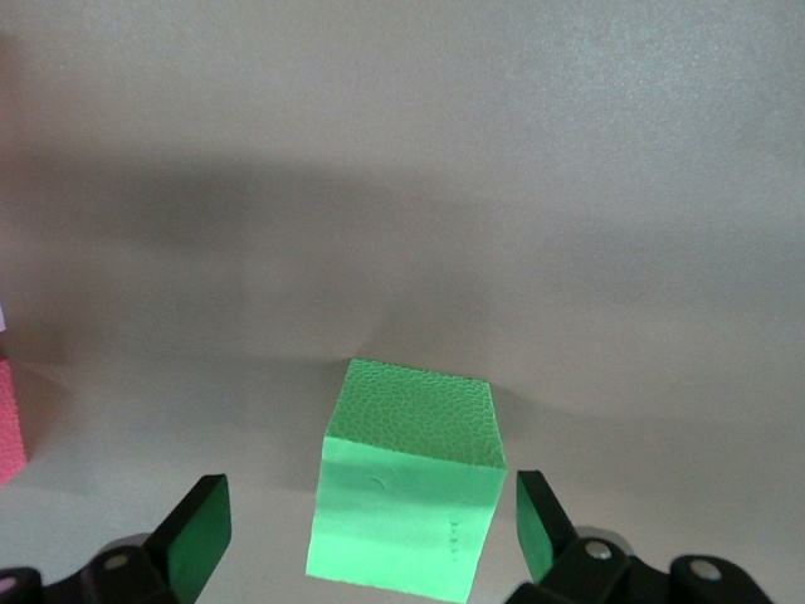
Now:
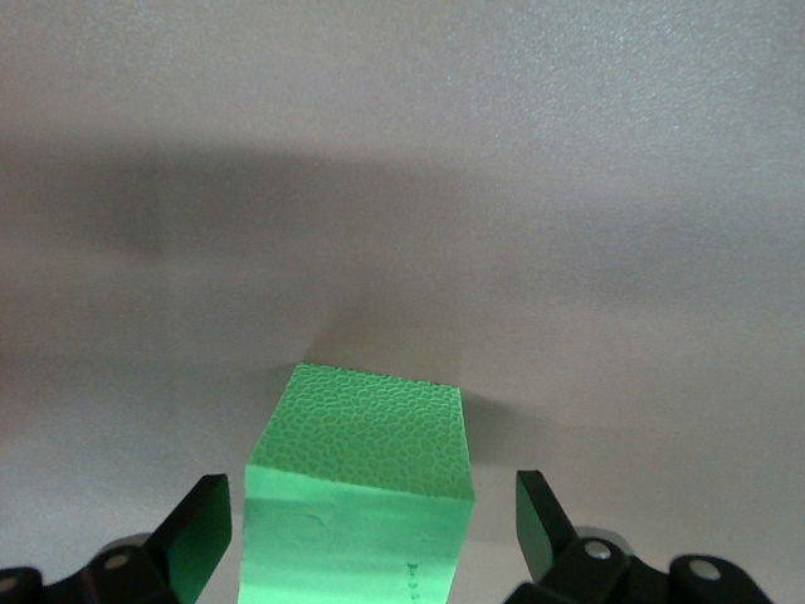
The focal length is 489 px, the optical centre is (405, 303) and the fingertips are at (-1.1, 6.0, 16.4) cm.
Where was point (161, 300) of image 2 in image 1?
[238, 299]
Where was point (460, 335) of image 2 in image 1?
[491, 337]
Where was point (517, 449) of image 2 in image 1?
[537, 436]
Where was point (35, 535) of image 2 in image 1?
[116, 504]
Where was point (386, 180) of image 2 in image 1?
[433, 206]
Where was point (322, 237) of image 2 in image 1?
[377, 251]
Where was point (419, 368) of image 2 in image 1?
[454, 365]
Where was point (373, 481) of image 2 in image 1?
[425, 452]
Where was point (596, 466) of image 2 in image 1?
[604, 452]
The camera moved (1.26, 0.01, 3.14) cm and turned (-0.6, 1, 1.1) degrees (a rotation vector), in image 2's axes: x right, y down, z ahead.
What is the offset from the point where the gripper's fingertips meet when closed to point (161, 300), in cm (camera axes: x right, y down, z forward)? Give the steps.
Same point in image 1: (238, 299)
Lens distortion: small
Without the rotation = (238, 299) rotated by (0.6, -1, -1.1) degrees = (228, 297)
Parallax in x = 228 - 161 = 67 px
Pixels from centre = 228 - 405 = -177 px
Depth = (focal length * move right - pixels from centre * move ahead) / parallax = (489 * 1.26 - (-177) * 3.14) / 67 = (616.14 - (-555.78)) / 67 = 1171.92 / 67 = 17.5 cm
Right of the camera = (x - centre x) * depth / focal length = (161 - 405) * 17.5 / 489 = -8.7 cm
Down from the camera = (y - centre y) * depth / focal length = (300 - 303) * 17.5 / 489 = -0.1 cm
From the fingertips = (right, down, depth) - fingertips = (-8.7, -0.1, 17.5) - (-1.1, 6.0, 16.4) = (-7.6, -6.1, 1.1) cm
Is that point where the fingertips would close? no
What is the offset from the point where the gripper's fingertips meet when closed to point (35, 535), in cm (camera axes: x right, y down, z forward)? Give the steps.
Same point in image 1: (116, 504)
Lens distortion: small
Without the rotation = (116, 504) rotated by (0.6, -1, -1.1) degrees = (110, 506)
Parallax in x = 110 - 35 = 75 px
Pixels from centre = 110 - 405 = -295 px
Depth = (focal length * move right - pixels from centre * move ahead) / parallax = (489 * 1.26 - (-295) * 3.14) / 75 = (616.14 - (-926.3)) / 75 = 1542.44 / 75 = 20.6 cm
Right of the camera ≈ -15.8 cm
Down from the camera ≈ 9.8 cm
From the fingertips = (right, down, depth) - fingertips = (-15.8, 9.8, 20.6) - (-1.1, 6.0, 16.4) = (-14.7, 3.8, 4.2) cm
Is that point where the fingertips would close? no
